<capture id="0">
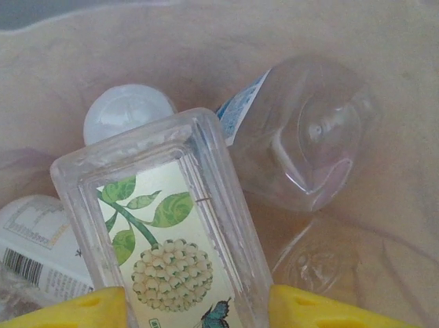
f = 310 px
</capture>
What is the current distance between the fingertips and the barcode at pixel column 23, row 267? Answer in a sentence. The Euclidean distance from the gripper fingertips to the barcode at pixel column 23, row 267 is 12.5cm.
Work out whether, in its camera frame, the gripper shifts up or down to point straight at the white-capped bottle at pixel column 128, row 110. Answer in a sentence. Per the wrist feed, pointing the jaws at the white-capped bottle at pixel column 128, row 110 needs a move up.
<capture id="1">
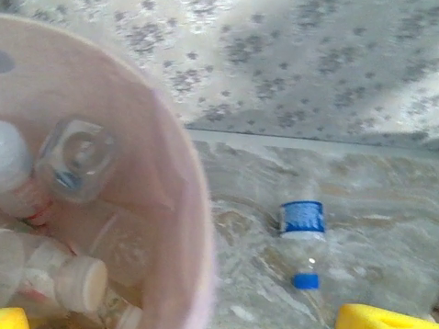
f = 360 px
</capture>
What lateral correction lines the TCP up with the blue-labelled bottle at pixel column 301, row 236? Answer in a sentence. For the fingers to line up with the blue-labelled bottle at pixel column 301, row 236, the hand should shift 16.1cm right.
